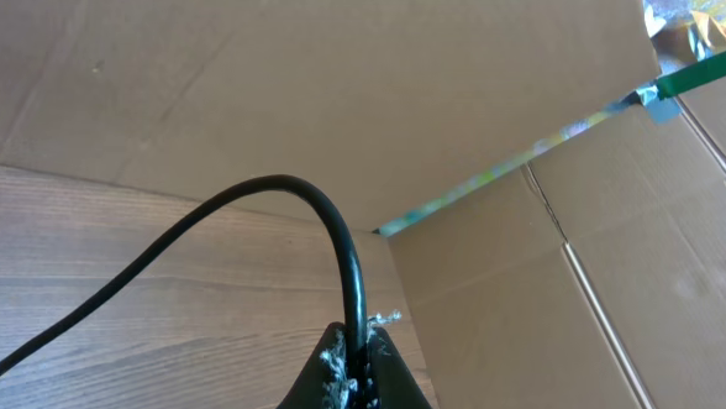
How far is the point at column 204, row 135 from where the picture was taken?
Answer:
approx. 61.4 centimeters
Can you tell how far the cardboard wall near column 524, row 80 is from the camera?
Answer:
approx. 70.4 centimeters
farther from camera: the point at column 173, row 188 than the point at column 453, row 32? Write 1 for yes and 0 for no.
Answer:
1
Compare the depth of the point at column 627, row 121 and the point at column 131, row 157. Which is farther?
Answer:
the point at column 627, row 121
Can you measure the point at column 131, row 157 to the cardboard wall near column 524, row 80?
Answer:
approx. 66.1 centimeters
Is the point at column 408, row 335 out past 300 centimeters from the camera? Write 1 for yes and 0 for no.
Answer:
0
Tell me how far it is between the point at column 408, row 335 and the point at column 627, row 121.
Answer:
approx. 71.7 centimeters
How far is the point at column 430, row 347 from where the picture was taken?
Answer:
approx. 105.6 centimeters
